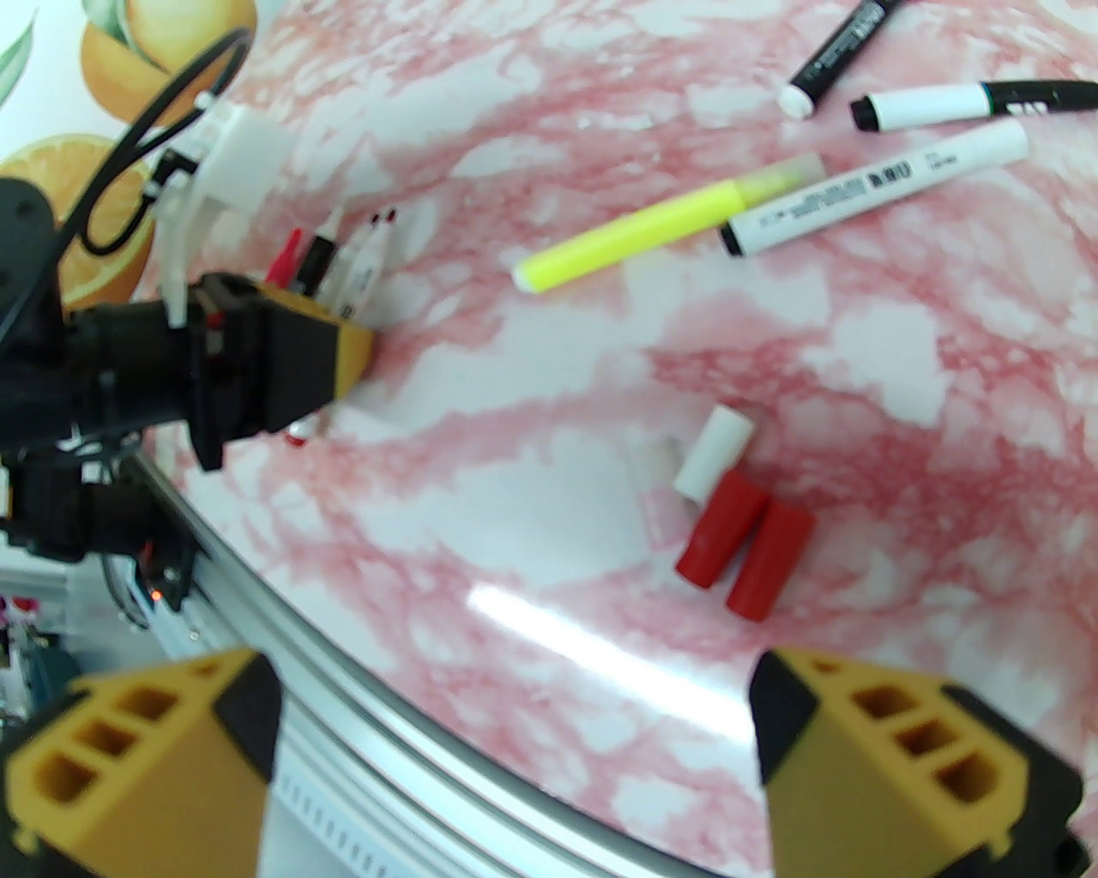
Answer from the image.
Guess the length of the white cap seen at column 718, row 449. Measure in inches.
1.3 in end to end.
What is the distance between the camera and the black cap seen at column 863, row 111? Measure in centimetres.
It's roughly 16.1 cm from the lens.
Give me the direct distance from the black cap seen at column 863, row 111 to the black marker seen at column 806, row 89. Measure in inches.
I get 1.0 in.
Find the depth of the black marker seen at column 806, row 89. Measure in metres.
Estimated at 0.174 m.
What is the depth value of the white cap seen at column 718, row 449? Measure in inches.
The camera is 6.9 in from the white cap seen at column 718, row 449.
